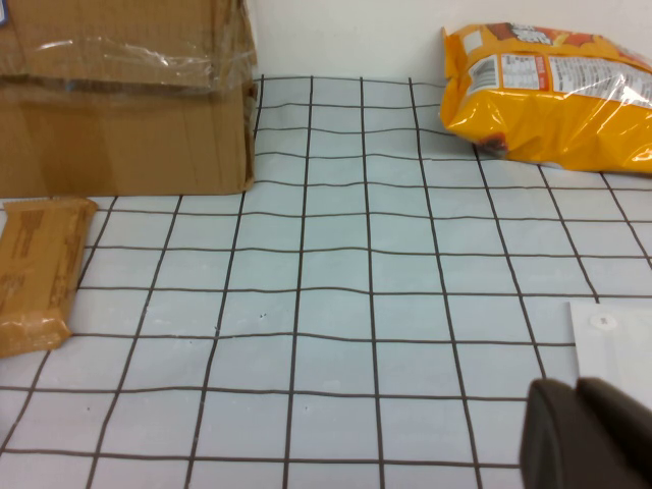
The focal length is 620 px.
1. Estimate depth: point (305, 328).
roughly 15.2 inches
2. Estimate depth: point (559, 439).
roughly 3.7 inches
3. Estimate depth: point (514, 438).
roughly 13.1 inches
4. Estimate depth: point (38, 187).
roughly 18.3 inches
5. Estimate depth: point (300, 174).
roughly 20.0 inches
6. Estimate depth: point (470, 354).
roughly 14.7 inches
